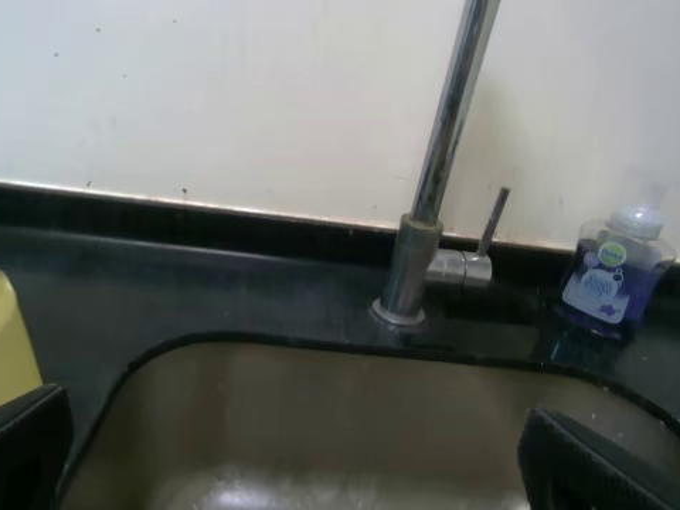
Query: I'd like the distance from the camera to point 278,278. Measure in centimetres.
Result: Roughly 43.4 cm.
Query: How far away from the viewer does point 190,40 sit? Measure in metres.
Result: I'd estimate 0.459 m.
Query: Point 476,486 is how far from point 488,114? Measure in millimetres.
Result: 364 mm
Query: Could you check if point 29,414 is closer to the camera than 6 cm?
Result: No
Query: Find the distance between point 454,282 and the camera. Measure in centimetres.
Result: Depth: 47.5 cm.
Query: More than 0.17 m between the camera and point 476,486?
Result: Yes
